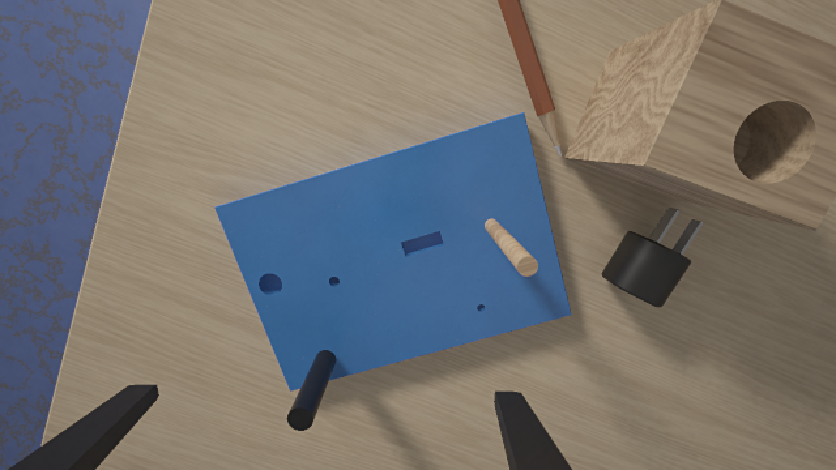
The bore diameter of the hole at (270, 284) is 1.2 cm.
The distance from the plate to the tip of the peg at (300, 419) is 4.8 cm.
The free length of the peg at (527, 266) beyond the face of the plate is 6.7 cm.
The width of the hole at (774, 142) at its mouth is 2.6 cm.
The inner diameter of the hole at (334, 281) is 0.5 cm.
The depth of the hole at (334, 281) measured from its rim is 0.4 cm.
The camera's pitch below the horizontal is 77 degrees.
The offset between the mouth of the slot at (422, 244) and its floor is 0.5 cm.
